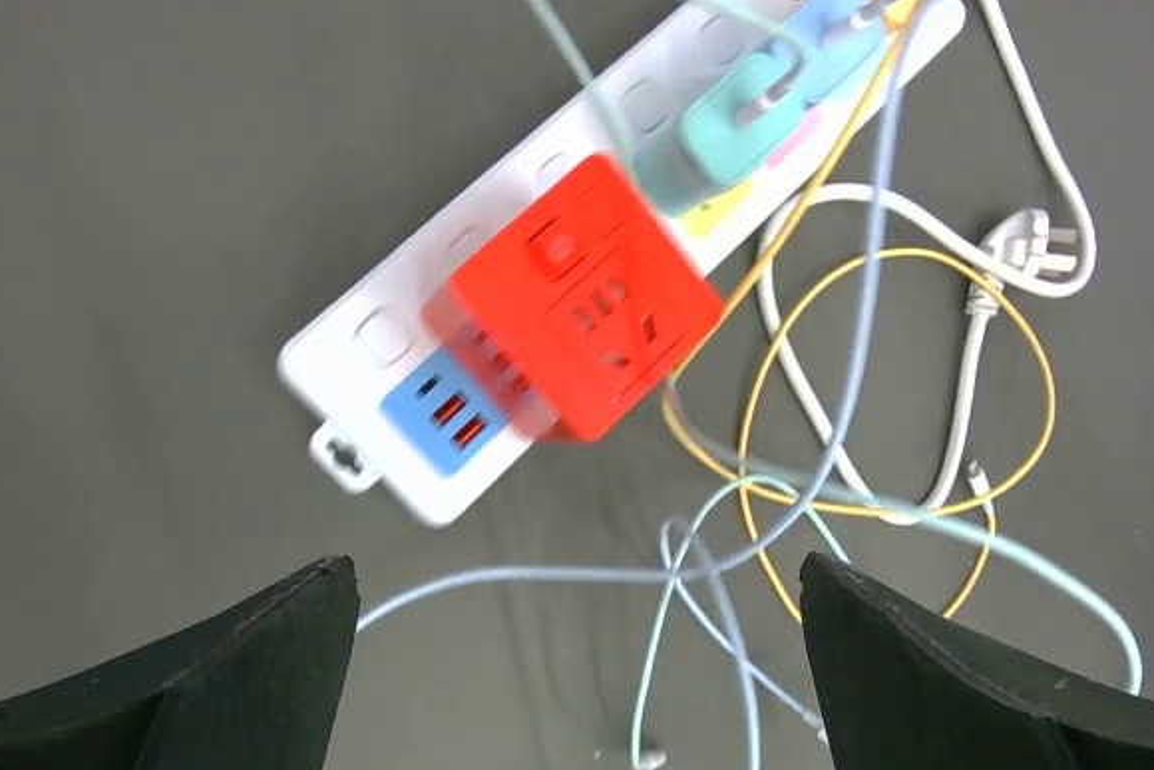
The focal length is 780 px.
**If the red plug were turned to face the white power strip, would it be facing to the left or right in the photo?
a. left
b. right**
a

**Were this image turned on its side counterclockwise, would the white power strip be shown below or above the red plug?
a. below
b. above**
a

